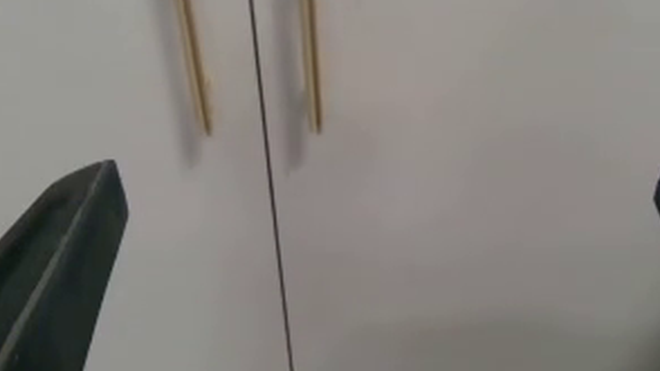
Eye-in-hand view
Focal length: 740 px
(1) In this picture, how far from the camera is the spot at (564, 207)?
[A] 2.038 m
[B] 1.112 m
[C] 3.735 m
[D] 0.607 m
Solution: D
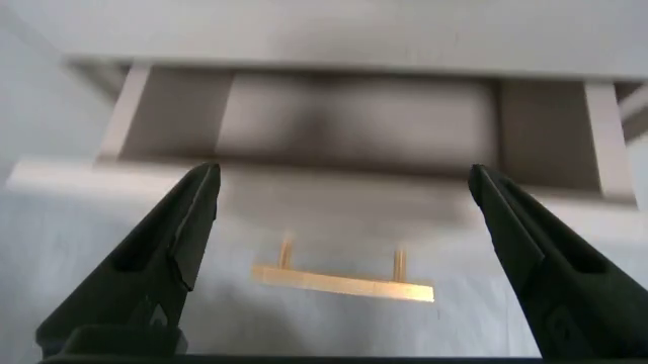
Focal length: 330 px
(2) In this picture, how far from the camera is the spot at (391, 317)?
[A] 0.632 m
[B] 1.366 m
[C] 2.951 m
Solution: A
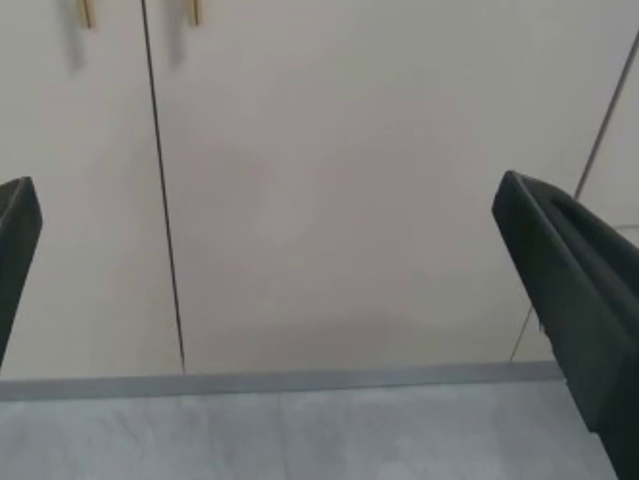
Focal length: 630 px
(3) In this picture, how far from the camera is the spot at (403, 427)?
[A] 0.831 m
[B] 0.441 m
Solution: A
